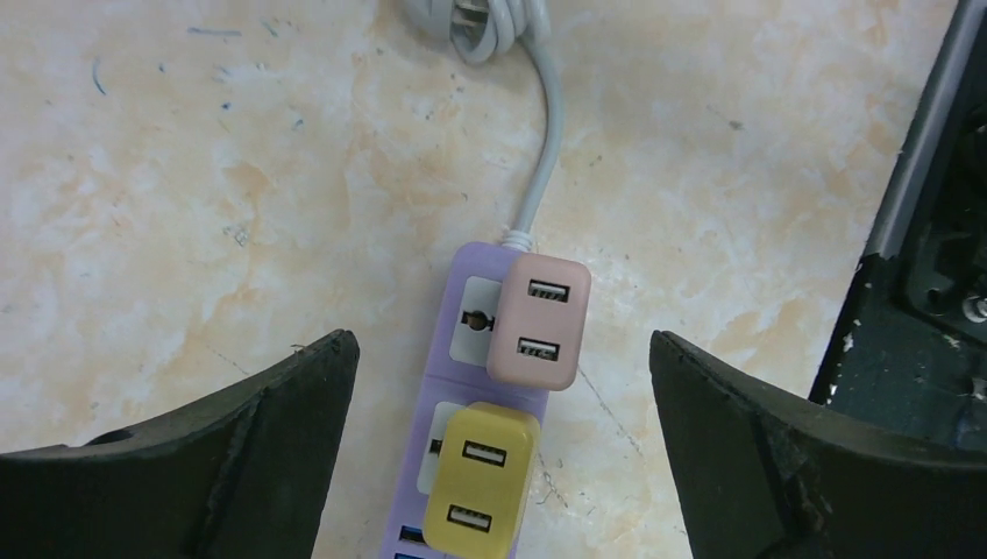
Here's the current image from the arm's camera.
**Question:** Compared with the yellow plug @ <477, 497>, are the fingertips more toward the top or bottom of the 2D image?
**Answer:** top

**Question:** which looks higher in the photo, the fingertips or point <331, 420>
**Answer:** the fingertips

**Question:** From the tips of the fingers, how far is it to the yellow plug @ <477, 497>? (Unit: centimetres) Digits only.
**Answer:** 4.3

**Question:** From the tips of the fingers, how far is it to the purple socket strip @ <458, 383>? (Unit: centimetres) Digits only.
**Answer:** 4.8

